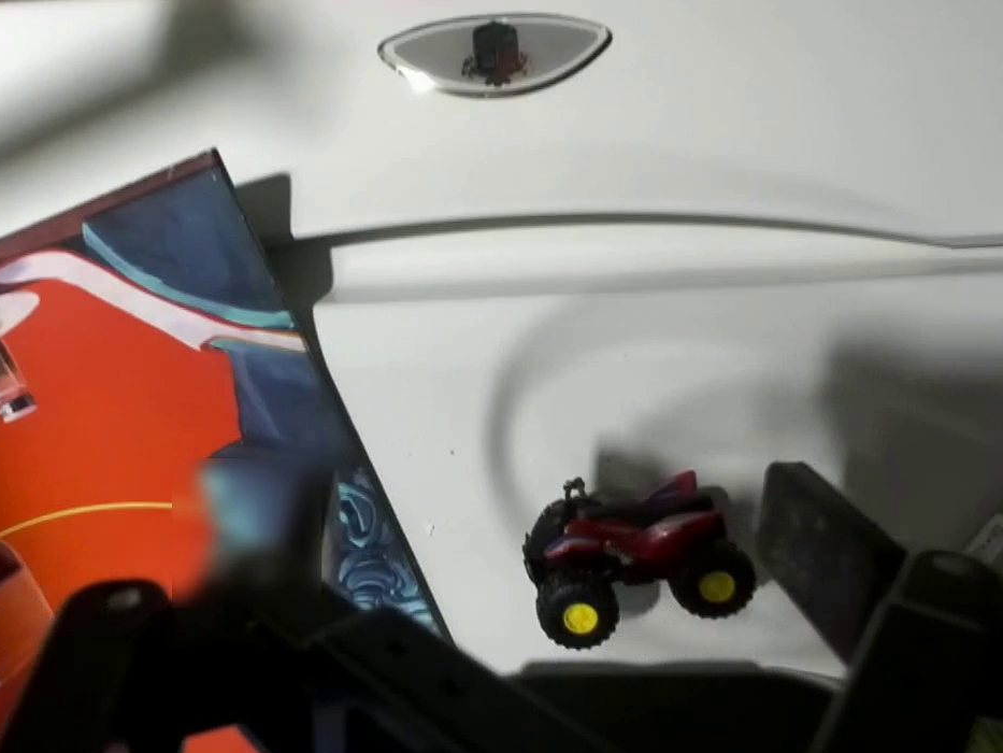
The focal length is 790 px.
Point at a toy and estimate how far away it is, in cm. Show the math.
Position in the image: (609, 539)
Edge pixels: (528, 575), (725, 530)
Apparent span = √((725 − 528)² + (575 − 530)²) = 202 px
Real span ≈ 8.4 cm
Distance from the camera = focal length × real span / apparent span = 790 × 8.4 / 202 = 32.9 cm
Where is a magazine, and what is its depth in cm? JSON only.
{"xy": [49, 426], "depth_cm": 32.3}
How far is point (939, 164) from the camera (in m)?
0.30
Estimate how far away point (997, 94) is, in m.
0.30
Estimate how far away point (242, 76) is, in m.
0.34
